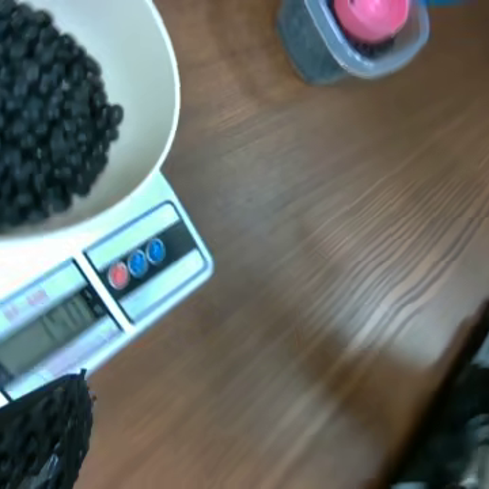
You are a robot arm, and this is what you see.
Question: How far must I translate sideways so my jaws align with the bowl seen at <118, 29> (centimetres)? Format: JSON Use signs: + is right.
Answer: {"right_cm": -10.0}

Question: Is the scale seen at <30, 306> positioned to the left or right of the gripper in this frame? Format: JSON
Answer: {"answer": "left"}

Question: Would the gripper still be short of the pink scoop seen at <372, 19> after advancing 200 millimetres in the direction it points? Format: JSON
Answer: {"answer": true}

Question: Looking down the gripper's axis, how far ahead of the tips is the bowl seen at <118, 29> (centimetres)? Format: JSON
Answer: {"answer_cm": 19.2}

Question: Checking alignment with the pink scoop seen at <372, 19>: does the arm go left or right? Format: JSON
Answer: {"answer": "right"}

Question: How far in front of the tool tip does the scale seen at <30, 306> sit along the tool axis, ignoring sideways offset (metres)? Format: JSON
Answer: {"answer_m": 0.127}

